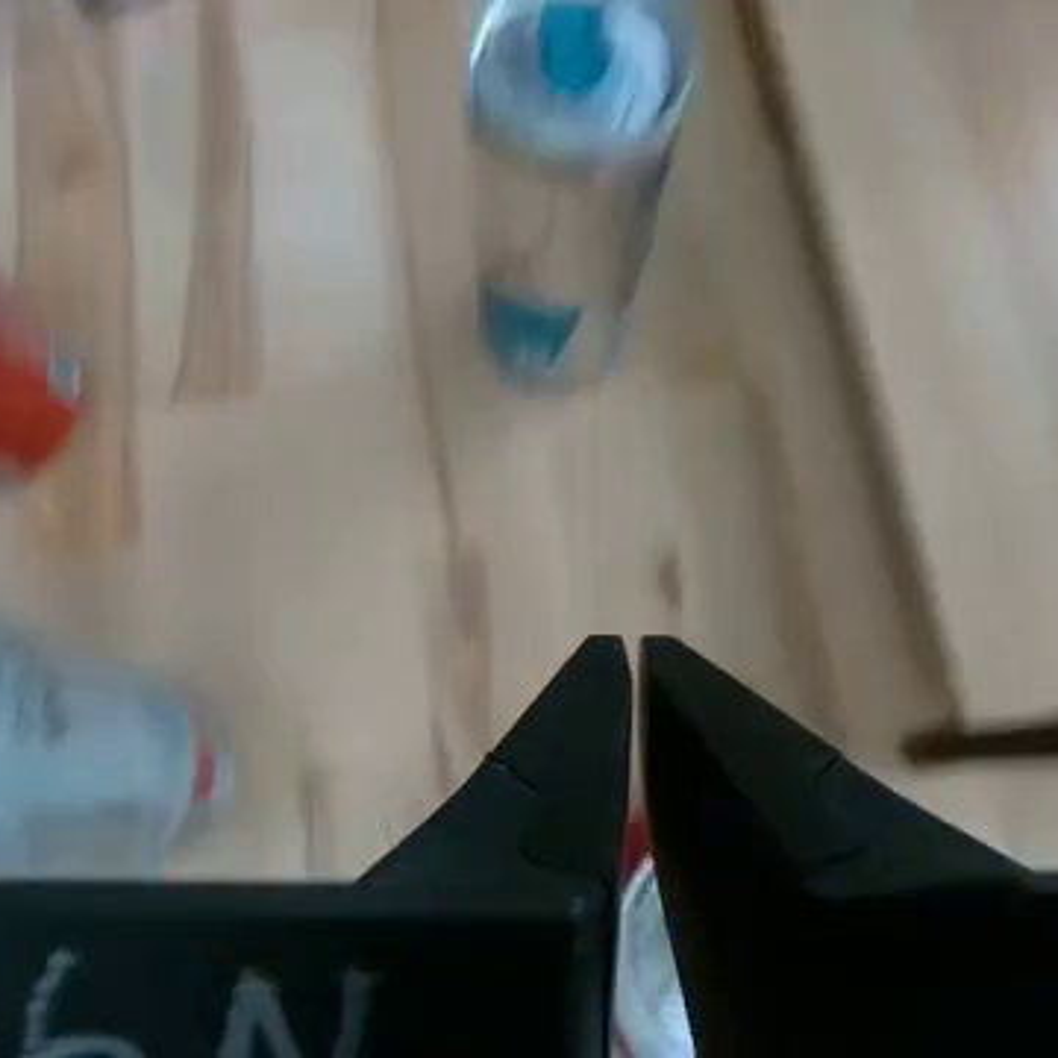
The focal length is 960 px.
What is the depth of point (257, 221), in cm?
35.0
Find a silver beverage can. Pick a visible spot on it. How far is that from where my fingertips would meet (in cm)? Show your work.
Where the fingertips would meet: pixel (651, 683), depth ≈ 10.9 cm
Silver beverage can: pixel (580, 77), depth ≈ 21.5 cm
Forward = object depth − fingertip depth = 21.5 − 10.9 = 10.6 cm
Right of the fingertips ≈ -0.6 cm
Down from the fingertips ≈ -11.9 cm
Distance = √(forward² + right² + down²) = √(10.6² + (-0.6)² + (-11.9)²) = 15.9 cm
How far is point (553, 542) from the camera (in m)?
0.323
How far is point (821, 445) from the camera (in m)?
0.336
